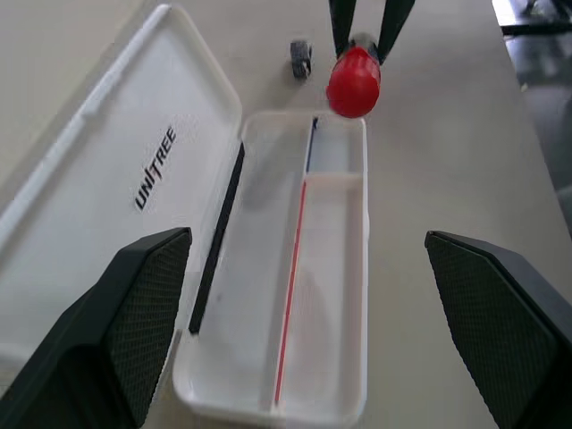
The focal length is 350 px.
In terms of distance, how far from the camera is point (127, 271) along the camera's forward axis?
2.74 inches

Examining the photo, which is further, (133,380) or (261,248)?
(261,248)

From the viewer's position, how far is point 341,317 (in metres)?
0.194

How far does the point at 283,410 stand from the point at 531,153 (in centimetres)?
24.5

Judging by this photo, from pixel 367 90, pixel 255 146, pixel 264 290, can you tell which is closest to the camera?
pixel 367 90

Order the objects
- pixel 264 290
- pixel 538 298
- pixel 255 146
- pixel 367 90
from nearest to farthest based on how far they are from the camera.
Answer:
1. pixel 538 298
2. pixel 367 90
3. pixel 264 290
4. pixel 255 146

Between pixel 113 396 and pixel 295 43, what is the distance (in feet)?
1.062

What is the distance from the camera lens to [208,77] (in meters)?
0.231

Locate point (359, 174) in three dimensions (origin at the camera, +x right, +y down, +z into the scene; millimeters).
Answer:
(53, -28, 243)

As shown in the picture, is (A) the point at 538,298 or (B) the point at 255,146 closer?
(A) the point at 538,298

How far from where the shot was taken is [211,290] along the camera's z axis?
20.7 cm

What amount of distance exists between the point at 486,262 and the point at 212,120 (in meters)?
0.195

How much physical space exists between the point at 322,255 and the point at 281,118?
12.5cm

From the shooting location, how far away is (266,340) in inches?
7.49

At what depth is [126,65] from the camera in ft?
0.544

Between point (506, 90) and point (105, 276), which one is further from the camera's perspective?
point (506, 90)

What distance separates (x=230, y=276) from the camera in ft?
0.701

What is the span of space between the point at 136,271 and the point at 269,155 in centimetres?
21.2

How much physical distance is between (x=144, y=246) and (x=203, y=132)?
15.2 centimetres

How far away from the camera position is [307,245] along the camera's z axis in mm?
224

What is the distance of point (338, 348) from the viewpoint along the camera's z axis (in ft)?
0.602

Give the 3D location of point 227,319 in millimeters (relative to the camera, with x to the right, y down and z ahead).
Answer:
(-31, 58, 198)

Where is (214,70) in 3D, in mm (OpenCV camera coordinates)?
(-45, -97, 232)
